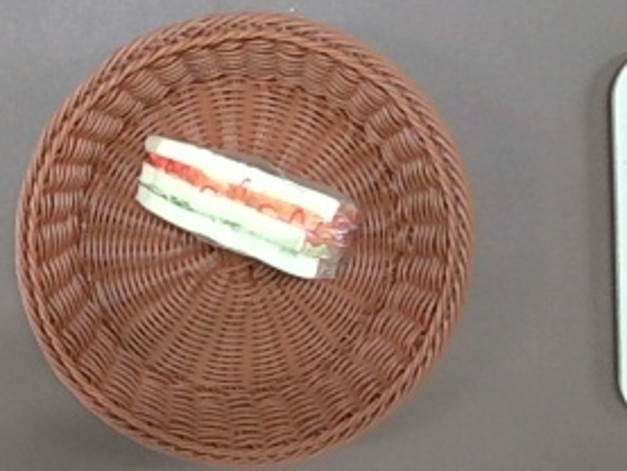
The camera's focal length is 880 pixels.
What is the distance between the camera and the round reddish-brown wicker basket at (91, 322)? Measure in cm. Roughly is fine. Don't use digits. fifty-nine centimetres
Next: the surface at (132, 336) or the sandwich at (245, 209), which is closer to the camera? the sandwich at (245, 209)
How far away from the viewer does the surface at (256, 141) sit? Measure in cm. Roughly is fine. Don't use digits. sixty centimetres
